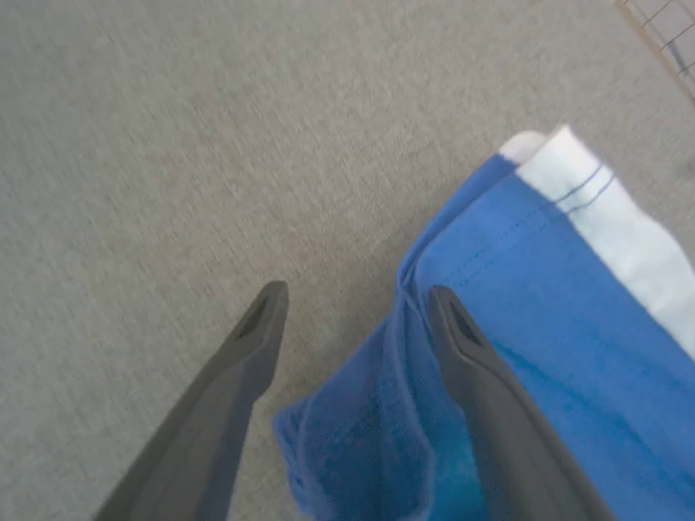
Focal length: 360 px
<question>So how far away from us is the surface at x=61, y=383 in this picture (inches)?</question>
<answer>5.1 inches</answer>
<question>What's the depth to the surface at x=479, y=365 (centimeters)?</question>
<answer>7.9 centimeters</answer>
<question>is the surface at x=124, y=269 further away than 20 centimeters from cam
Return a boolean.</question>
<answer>false</answer>
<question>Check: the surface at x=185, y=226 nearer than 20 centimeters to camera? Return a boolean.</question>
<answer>true</answer>
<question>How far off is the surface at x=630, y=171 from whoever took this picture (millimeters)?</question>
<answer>171 millimeters</answer>
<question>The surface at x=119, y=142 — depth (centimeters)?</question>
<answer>14.1 centimeters</answer>
